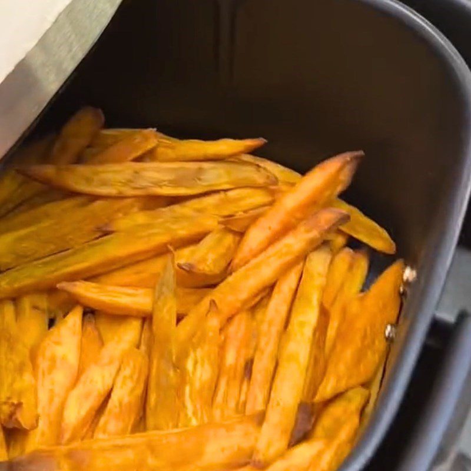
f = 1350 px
(1) I'm curious how wide the sweet potato fry located at 151,178 is. (Unit: m) Use a full sentence.
Solution: The sweet potato fry located at 151,178 is roughly 0.012 meters across.
(2) To pick up the orange sweet potato strip located at 294,360, how wide is it across? (Unit: m) Use a full sentence.
Solution: From the image, the width of the orange sweet potato strip located at 294,360 is estimated at 0.011 meters.
(3) The sweet potato fry located at 151,178 and the orange sweet potato strip located at 294,360: which is the larger item? Use a full sentence.
Solution: Out of the sweet potato fry located at 151,178 and the orange sweet potato strip located at 294,360, the one that is bigger in person is the sweet potato fry.
